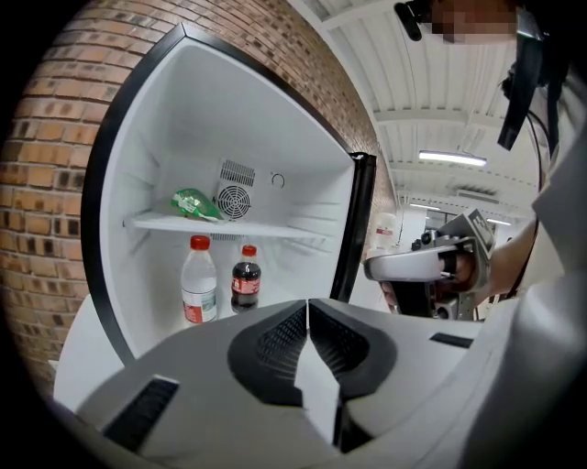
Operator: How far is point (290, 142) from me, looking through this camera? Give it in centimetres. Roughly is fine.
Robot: 25
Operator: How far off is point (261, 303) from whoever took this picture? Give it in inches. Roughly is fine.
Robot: 17
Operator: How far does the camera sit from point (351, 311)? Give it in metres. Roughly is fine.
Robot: 0.08
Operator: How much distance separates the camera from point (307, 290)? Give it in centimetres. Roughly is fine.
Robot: 37
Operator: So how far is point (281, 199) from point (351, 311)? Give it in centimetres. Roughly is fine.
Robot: 39
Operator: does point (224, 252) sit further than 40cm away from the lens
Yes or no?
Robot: no
